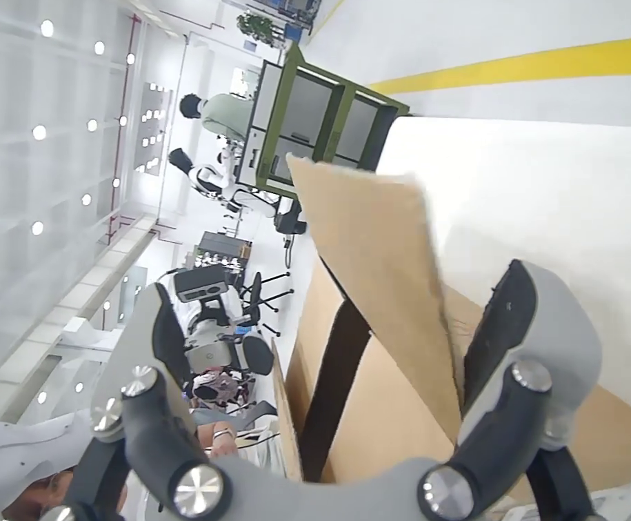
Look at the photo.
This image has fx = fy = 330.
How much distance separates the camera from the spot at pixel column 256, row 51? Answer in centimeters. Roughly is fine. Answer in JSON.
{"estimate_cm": 577}
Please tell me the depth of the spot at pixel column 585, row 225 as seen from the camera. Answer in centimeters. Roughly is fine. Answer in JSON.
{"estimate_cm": 25}
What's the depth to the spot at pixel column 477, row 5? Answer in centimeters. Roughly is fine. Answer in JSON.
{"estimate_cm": 150}
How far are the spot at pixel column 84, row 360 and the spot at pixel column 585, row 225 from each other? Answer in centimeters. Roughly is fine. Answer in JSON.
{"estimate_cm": 615}
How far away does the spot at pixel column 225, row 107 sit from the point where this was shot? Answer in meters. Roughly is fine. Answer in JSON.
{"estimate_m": 2.11}
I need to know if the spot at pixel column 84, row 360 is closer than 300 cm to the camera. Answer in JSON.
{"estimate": false}
